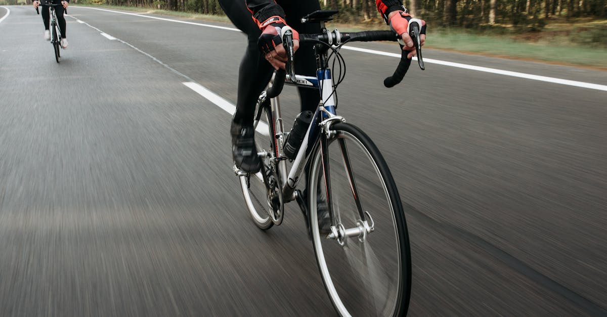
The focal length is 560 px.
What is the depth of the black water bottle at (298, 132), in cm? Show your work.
Edges: (308, 110), (287, 158)
True span ≈ 23.5 cm
Span in pixels = √((308 − 287)² + (158 − 110)²) = 52 px
Distance = focal length × true span ÷ span in pixels = 560 × 23.5 ÷ 52 = 253.1 cm
